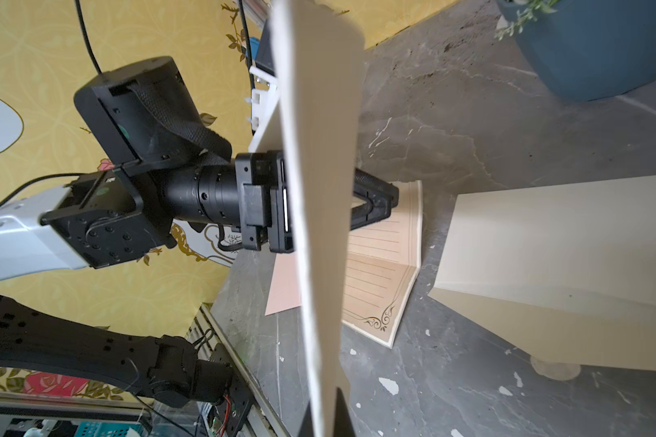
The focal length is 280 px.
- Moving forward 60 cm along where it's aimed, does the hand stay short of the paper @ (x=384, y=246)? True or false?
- False
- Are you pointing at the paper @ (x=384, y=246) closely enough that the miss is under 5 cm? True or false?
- False
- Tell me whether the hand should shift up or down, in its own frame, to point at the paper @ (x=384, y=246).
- Down
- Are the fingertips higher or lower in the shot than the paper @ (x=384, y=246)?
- Lower
